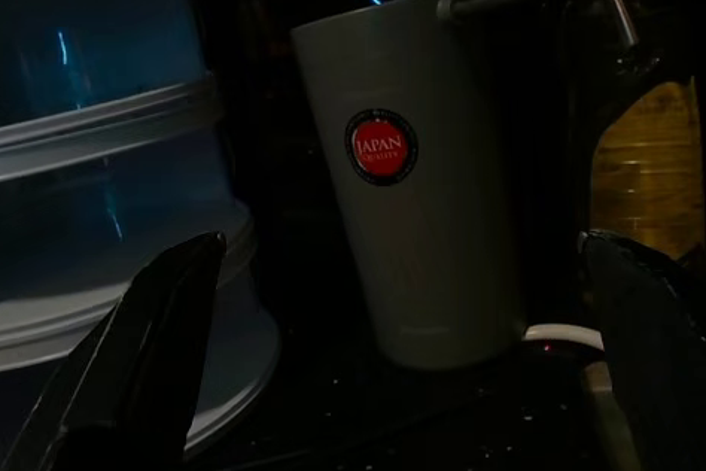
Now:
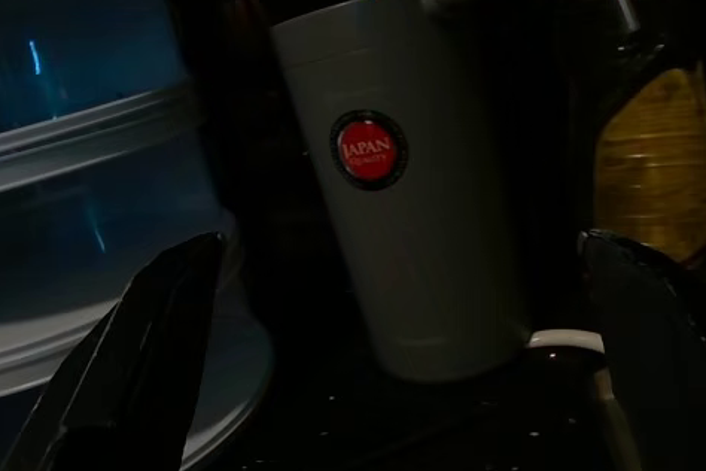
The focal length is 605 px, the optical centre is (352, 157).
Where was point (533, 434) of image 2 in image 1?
[527, 418]
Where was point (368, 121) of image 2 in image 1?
[382, 120]
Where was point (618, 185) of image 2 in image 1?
[613, 189]
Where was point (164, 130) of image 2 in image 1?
[189, 122]
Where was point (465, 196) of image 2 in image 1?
[469, 193]
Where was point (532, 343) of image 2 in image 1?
[528, 336]
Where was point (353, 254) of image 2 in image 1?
[361, 245]
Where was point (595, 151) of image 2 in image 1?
[592, 156]
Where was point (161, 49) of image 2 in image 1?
[183, 46]
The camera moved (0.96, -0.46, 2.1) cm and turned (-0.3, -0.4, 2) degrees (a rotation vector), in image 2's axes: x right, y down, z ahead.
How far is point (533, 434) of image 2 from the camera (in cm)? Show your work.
Match in image 1: (527, 418)
Lens distortion: small
Corrected for the turn = (527, 418) rotated by (0.3, 0.4, -2) degrees = (540, 408)
Disparity in y = 408 − 434 = -26 px
Pixels from centre = 408 − 157 = 251 px
Depth = (focal length × move down − pixels from centre × move ahead) ÷ disparity = (605 × (-0.46) − 251 × 2.1) ÷ (-26) = (-278.3 − 527.1) ÷ (-26) = -805.4 ÷ (-26) = 31.0 cm
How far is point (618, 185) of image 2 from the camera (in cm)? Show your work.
Match in image 1: (613, 189)
Lens distortion: small
Corrected for the turn = (613, 189) rotated by (0.3, 0.4, -2) degrees = (619, 177)
Disparity in y = 177 − 185 = -8 px, too small to triangulate
Depth by eye ≈ 37.5 cm
